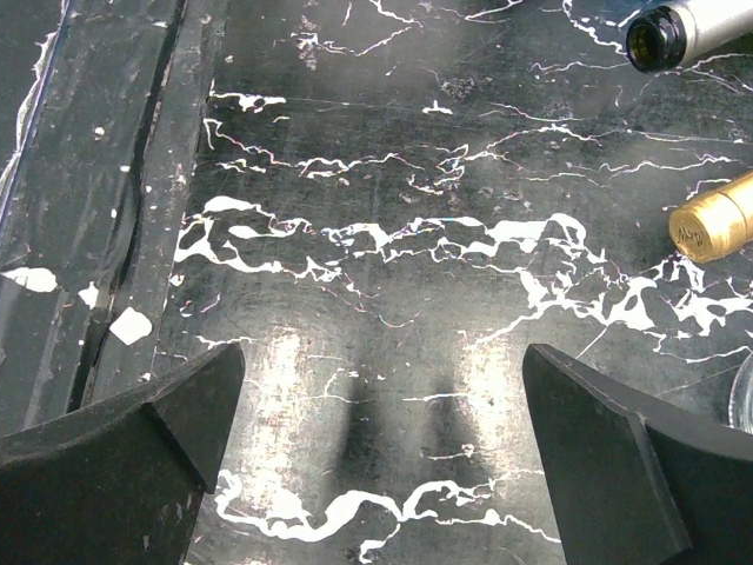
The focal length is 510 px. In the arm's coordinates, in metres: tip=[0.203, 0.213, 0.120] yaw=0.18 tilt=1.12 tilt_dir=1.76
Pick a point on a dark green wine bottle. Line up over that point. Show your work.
Dark green wine bottle: pixel (682, 28)
Where the gripper would land: (383, 379)
Gap right in the image ≈ 0.133 m
Gap up in the image ≈ 0.146 m
Image right, in the arm's axes = (cos(yaw), sin(yaw)) = (cos(0.18), sin(0.18)) = (0.984, 0.179)
Image up, in the arm's axes = (-sin(yaw), cos(yaw)) = (-0.179, 0.984)
Move = gap right · image right + gap up · image up = 0.133 · (0.984, 0.179) + 0.146 · (-0.179, 0.984) = (0.105, 0.167) m
New position = tip + move = (0.203, 0.213) + (0.105, 0.167) = (0.308, 0.380) m
Distance to move = √(0.105² + 0.167²) = 0.197 m
Lined up before the move (within 0.02 m)? 0.197 ≥ 0.02, so no
